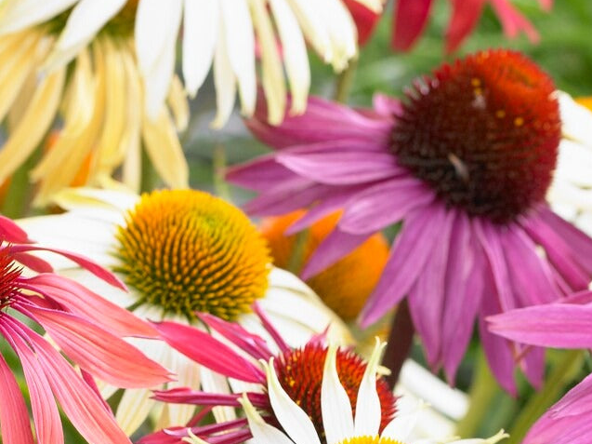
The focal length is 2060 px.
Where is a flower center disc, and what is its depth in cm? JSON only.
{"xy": [480, 133], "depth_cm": 49.6}
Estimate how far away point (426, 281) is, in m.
0.49
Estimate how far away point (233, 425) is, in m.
0.42
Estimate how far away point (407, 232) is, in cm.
49.3
